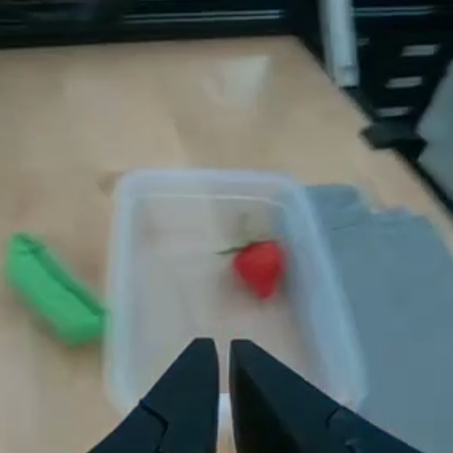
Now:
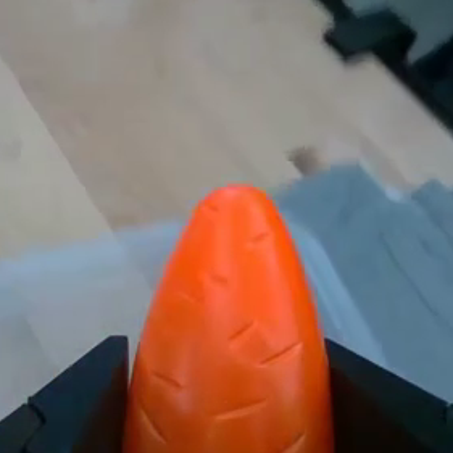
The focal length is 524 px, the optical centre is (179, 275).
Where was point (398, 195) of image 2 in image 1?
[377, 211]
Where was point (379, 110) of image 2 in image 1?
[384, 174]
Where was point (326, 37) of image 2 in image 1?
[362, 133]
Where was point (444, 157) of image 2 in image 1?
[419, 203]
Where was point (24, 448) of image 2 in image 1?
on the gripper
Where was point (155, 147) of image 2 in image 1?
[239, 165]
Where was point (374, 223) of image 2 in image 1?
[353, 215]
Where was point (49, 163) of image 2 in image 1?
[178, 161]
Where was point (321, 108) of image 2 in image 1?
[346, 166]
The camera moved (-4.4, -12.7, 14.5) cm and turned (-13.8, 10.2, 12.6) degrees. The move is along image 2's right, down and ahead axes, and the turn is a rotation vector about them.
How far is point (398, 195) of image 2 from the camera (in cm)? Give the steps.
In image 1: (377, 211)
Lens distortion: small
Without the rotation = (377, 211) rotated by (13.8, -10.2, -12.6) degrees = (253, 50)
Shift in x = 253 - 398 = -145 px
Pixels from centre = 253 - 179 = 74 px
Depth = (focal length * move right - pixels from centre * move ahead) / shift = (524 * (-4.4) - 74 * 14.5) / (-145) = (-2305.6 - 1073) / (-145) = -3378.6 / (-145) = 23.3 cm
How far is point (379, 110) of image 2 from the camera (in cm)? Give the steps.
In image 1: (384, 174)
Lens distortion: small
Without the rotation = (384, 174) rotated by (13.8, -10.2, -12.6) degrees = (254, 8)
Shift in x = 254 - 379 = -125 px
Pixels from centre = 254 - 179 = 75 px
Depth = (focal length * move right - pixels from centre * move ahead) / shift = (524 * (-4.4) - 75 * 14.5) / (-125) = (-2305.6 - 1087.5) / (-125) = -3393.1 / (-125) = 27.1 cm
